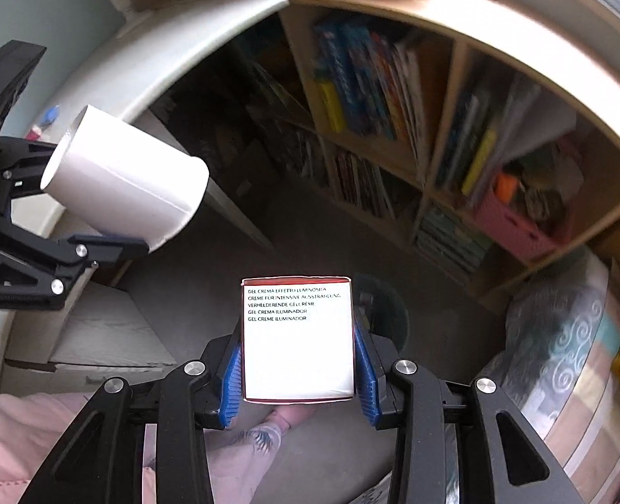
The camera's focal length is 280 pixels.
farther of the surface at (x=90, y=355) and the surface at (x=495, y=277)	the surface at (x=495, y=277)
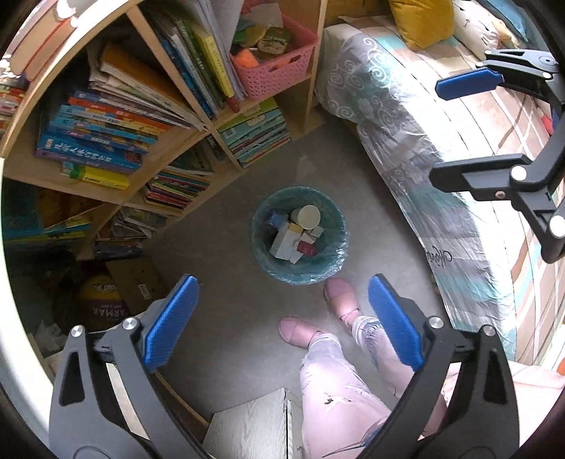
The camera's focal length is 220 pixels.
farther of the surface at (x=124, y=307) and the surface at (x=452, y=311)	the surface at (x=452, y=311)
